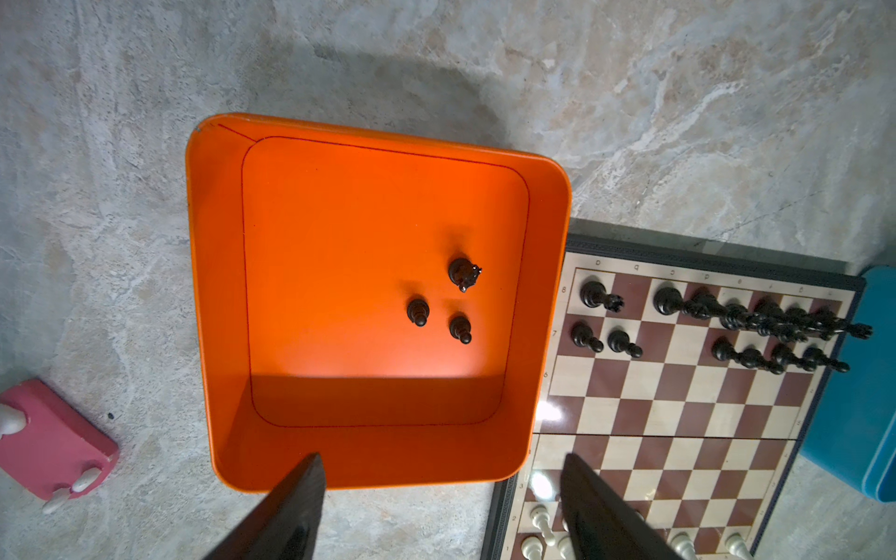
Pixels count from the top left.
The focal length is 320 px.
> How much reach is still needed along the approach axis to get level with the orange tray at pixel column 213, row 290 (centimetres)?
~8.4 centimetres
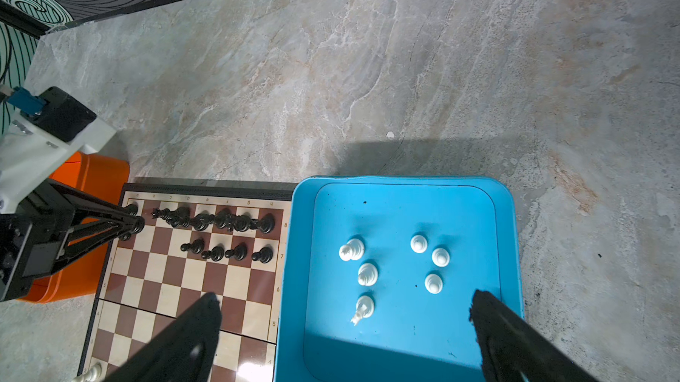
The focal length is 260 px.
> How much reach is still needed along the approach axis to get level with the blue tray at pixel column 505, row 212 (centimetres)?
~10.5 centimetres
